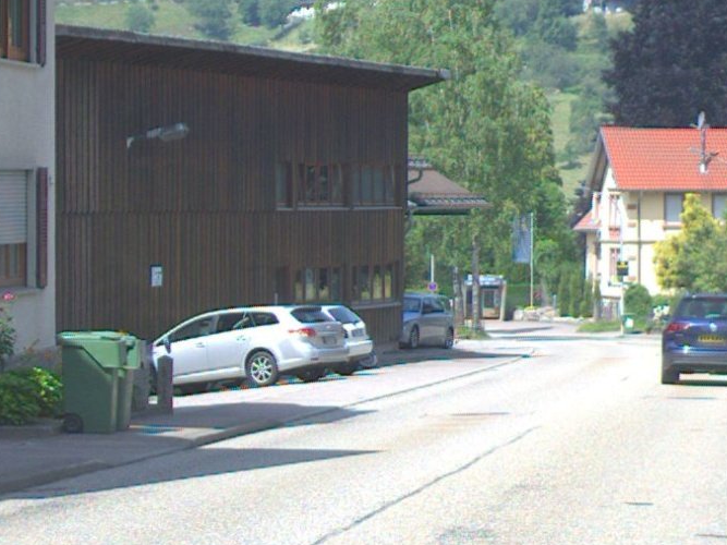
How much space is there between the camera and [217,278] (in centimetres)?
7932

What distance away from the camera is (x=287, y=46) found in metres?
80.1

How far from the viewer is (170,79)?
76.3m

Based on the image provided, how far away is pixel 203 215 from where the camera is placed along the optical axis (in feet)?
258

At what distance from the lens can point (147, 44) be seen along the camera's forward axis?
73.5 m

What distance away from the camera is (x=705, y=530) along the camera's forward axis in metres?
25.4

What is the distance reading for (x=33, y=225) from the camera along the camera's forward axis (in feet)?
148
